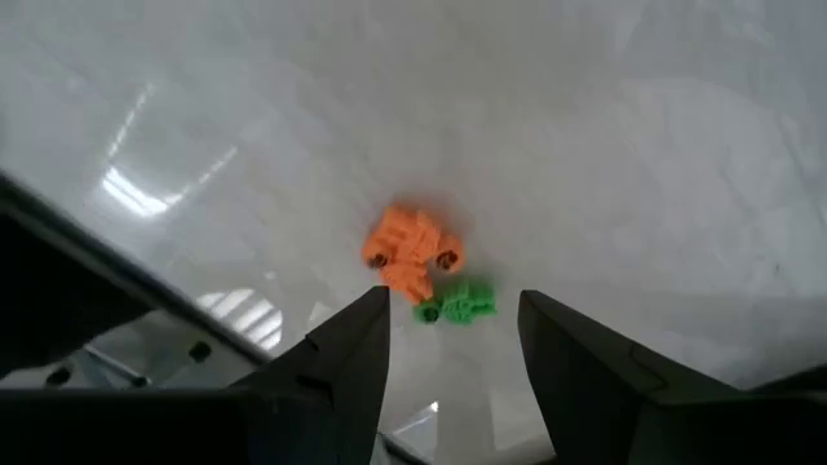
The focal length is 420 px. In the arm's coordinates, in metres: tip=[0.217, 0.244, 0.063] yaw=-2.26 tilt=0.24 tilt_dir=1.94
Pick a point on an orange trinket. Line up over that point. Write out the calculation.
Orange trinket: at (408, 251)
Going straight down, the gripper lands at: (460, 214)
Gap right in the image ≈ -0.018 m
Gap up in the image ≈ -0.015 m
Image right, in the arm's axes = (cos(yaw), sin(yaw)) = (cos(-2.26), sin(-2.26)) = (-0.636, -0.772)
Image up, in the arm's axes = (-sin(yaw), cos(yaw)) = (0.772, -0.636)
Move = gap right * image right + gap up * image up = -0.018 * (-0.636, -0.772) + (-0.015) * (0.772, -0.636) = (0.000, 0.023) m
New position = tip + move = (0.217, 0.244) + (0.000, 0.023) = (0.217, 0.267) m
Length of the move = sqrt(0.000^2 + 0.023^2) = 0.023 m
Lined up before moving (within 0.02 m)? 0.023 >= 0.02, so no
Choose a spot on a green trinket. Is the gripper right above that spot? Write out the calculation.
Green trinket: at (458, 306)
Going straight down, the gripper lands at: (460, 214)
Gap right in the image ≈ 0.002 m
Gap up in the image ≈ -0.040 m
Image right, in the arm's axes = (cos(yaw), sin(yaw)) = (cos(-2.26), sin(-2.26)) = (-0.636, -0.772)
Image up, in the arm's axes = (-sin(yaw), cos(yaw)) = (0.772, -0.636)
Move = gap right * image right + gap up * image up = 0.002 * (-0.636, -0.772) + (-0.040) * (0.772, -0.636) = (-0.032, 0.024) m
New position = tip + move = (0.217, 0.244) + (-0.032, 0.024) = (0.185, 0.268) m
Length of the move = sqrt((-0.032)^2 + 0.024^2) = 0.040 m
Lined up (within 0.02 m)? 0.040 >= 0.02, so no
